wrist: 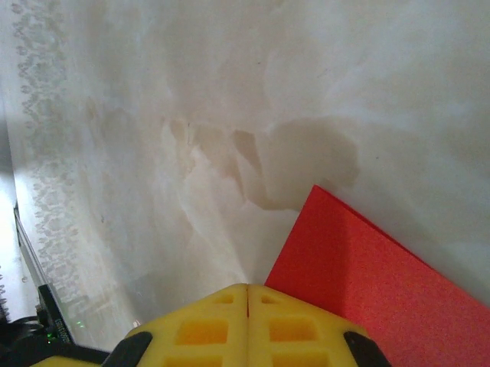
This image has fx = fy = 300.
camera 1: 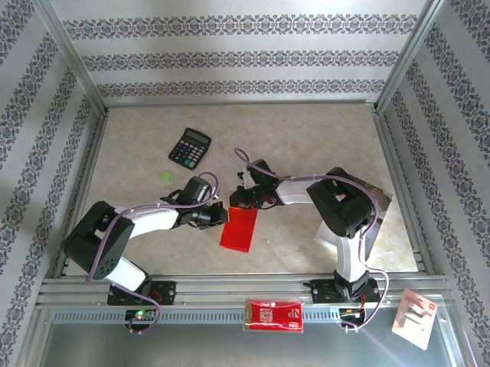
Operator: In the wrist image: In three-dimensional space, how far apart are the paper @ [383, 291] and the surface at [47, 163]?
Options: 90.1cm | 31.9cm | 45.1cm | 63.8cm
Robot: 31.9cm
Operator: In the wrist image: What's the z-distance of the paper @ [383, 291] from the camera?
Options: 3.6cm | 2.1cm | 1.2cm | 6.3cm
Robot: 6.3cm
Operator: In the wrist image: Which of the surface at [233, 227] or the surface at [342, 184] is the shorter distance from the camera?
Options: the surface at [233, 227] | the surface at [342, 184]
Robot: the surface at [342, 184]
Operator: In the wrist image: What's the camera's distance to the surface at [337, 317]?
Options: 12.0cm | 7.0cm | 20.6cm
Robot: 7.0cm
